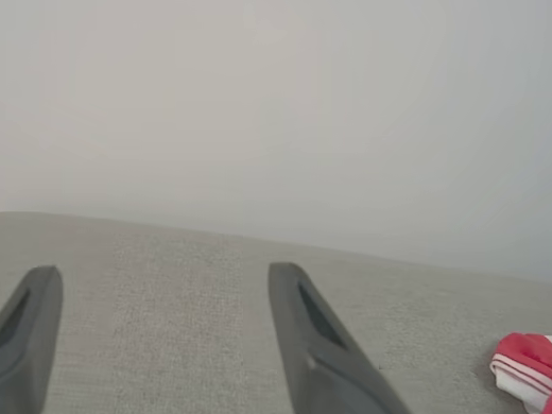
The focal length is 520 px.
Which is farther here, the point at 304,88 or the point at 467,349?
the point at 304,88

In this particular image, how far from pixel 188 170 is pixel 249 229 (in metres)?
0.113

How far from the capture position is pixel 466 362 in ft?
1.283

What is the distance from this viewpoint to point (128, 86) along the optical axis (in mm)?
567

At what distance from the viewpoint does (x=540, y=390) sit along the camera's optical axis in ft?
1.205

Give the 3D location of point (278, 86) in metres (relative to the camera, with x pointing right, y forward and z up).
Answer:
(0.002, 0.590, 0.134)

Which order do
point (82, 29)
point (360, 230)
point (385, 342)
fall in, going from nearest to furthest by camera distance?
point (385, 342)
point (82, 29)
point (360, 230)

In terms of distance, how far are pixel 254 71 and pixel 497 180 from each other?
0.326m

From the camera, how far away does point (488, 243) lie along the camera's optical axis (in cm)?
72.5

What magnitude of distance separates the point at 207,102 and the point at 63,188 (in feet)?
0.695

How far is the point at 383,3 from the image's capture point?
1.840 feet

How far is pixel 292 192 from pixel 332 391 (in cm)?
58.0

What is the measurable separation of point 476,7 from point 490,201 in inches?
9.35

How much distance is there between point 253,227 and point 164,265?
24.1 cm

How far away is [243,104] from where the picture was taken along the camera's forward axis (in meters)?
0.595

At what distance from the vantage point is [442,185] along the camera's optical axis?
0.677m

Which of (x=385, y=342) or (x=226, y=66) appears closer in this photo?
(x=385, y=342)

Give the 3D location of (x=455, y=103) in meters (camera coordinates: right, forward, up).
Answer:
(0.198, 0.629, 0.117)

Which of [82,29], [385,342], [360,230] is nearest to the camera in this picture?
[385,342]

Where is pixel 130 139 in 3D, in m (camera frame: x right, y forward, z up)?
(-0.171, 0.597, 0.080)

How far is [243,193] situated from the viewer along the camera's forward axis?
648 mm

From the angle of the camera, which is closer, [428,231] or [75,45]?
[75,45]

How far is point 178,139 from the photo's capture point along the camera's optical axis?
1.981ft
